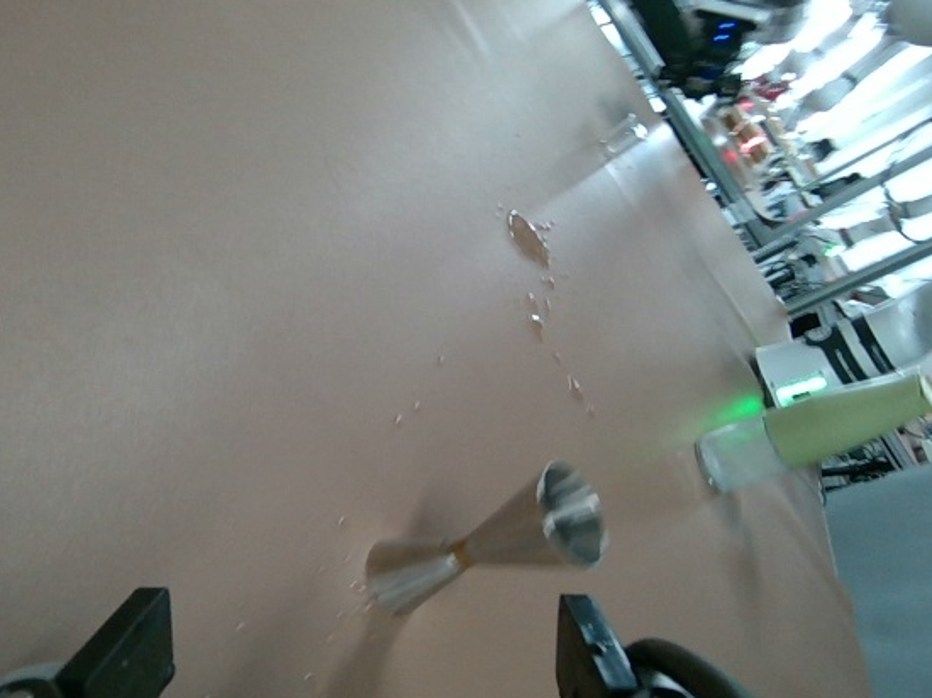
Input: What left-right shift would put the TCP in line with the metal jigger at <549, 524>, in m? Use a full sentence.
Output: I need to move sideways to line up with the metal jigger at <549, 524>, and the move is 0.072 meters right.
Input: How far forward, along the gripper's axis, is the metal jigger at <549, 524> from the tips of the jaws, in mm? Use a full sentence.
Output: For the fingertips to be even with the metal jigger at <549, 524>, the arm must advance 117 millimeters.
